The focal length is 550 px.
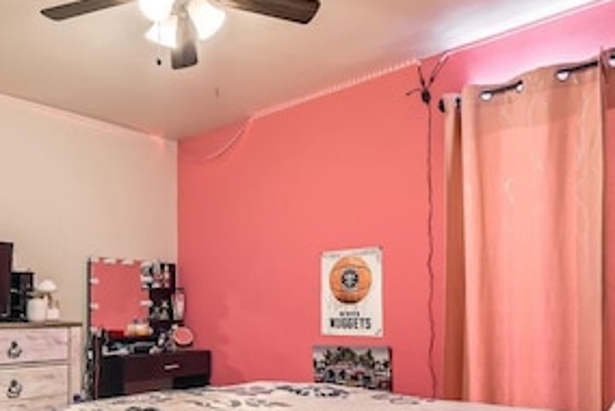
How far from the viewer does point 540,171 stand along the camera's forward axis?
2844 mm

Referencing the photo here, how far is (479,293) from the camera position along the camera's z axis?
289cm

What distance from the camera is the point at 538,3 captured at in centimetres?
297

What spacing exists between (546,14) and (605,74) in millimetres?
460

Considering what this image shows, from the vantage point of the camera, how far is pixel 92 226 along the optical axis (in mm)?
3780

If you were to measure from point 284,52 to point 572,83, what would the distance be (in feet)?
4.45

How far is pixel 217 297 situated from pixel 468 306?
6.22ft

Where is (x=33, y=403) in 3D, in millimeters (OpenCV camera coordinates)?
(-1518, 1091, 2702)

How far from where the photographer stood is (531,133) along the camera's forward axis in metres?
2.90

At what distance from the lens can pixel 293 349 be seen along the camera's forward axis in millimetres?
3632

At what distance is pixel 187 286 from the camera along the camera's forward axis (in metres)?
4.29

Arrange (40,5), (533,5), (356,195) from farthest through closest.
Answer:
(356,195), (533,5), (40,5)

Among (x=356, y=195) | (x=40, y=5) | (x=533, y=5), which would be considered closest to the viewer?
(x=40, y=5)

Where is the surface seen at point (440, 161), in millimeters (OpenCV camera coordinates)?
(662, -197, 3205)

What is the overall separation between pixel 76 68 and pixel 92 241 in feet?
4.05

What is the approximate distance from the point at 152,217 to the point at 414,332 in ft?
7.19

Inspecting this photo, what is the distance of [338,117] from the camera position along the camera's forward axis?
367cm

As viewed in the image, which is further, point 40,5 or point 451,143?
point 451,143

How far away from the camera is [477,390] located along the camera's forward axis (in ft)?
9.21

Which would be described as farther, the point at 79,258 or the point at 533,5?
the point at 79,258

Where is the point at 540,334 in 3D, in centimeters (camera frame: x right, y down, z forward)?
(104, 62, 273)

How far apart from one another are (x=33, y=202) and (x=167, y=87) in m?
1.16

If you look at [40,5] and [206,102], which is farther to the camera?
[206,102]
